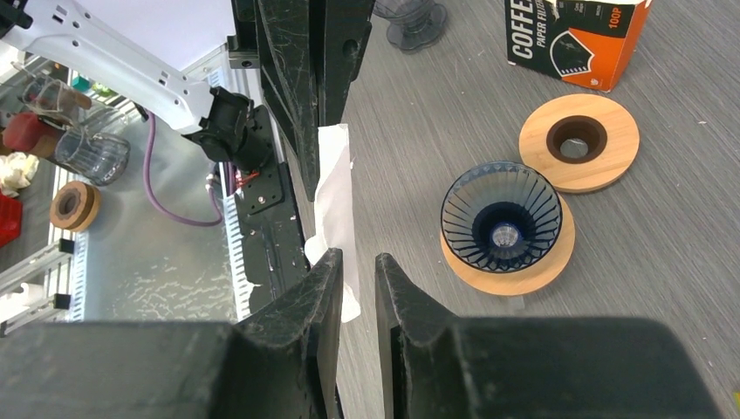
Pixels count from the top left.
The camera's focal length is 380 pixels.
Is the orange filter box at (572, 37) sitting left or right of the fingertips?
right

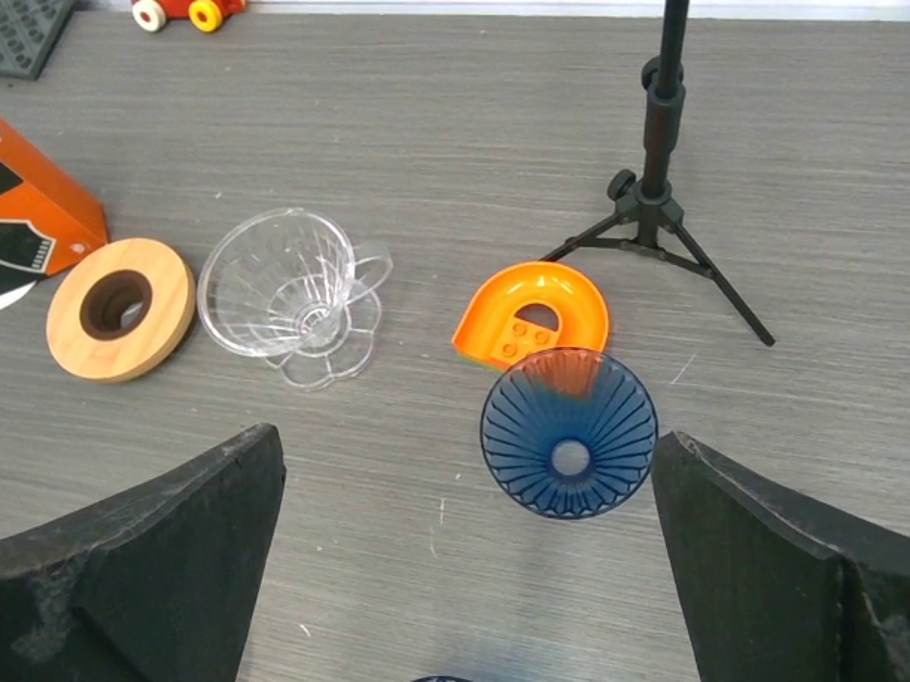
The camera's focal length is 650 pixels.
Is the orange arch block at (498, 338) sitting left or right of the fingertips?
right

